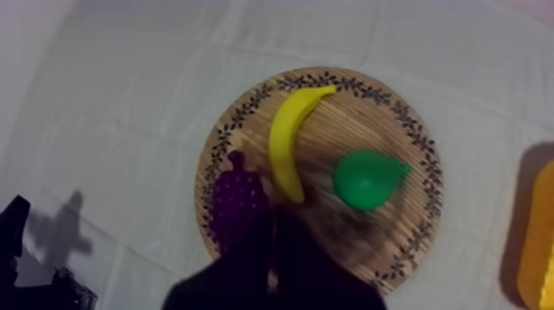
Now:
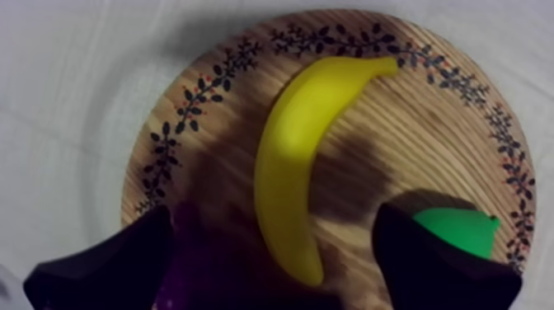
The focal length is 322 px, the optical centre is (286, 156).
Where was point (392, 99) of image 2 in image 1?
[336, 106]
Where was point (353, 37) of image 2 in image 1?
[315, 79]
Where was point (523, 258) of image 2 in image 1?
[439, 192]
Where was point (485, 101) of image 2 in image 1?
[389, 101]
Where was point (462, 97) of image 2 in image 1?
[375, 100]
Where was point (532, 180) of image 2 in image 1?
[431, 141]
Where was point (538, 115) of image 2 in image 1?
[435, 107]
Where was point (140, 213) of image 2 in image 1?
[208, 171]
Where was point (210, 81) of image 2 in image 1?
[248, 104]
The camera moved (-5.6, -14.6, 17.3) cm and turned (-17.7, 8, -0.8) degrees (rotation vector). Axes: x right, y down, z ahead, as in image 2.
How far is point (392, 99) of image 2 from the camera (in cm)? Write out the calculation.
In image 1: (336, 106)
Lens distortion: small
Without the rotation = (336, 106) rotated by (17.7, -8, 0.8) degrees = (295, -3)
Parallax in y = -3 − 99 = -102 px
Pixels from centre = -3 − 156 = -159 px
Depth = (focal length × move down − pixels from centre × move ahead) ÷ parallax = (322 × (-14.6) − (-159) × 17.3) ÷ (-102) = (-4701.2 − (-2750.7)) ÷ (-102) = -1950.5 ÷ (-102) = 19.1 cm
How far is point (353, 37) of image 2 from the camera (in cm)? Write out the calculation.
In image 1: (315, 79)
Lens distortion: too large to triangulate
Estimated depth ≈ 18.9 cm
